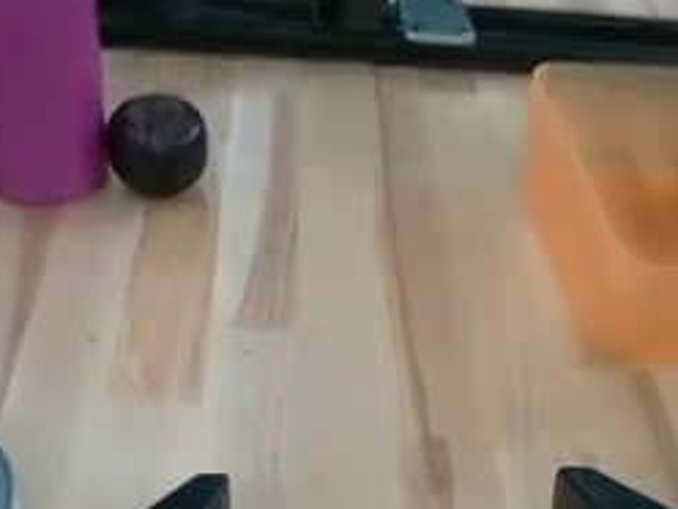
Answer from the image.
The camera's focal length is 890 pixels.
- Before I do anything, I need to know how wide the dark red round fruit seen at (157, 132) is.
- 2.1 in.
- Depth of the dark red round fruit seen at (157, 132) from the viewer?
- 18.9 in.
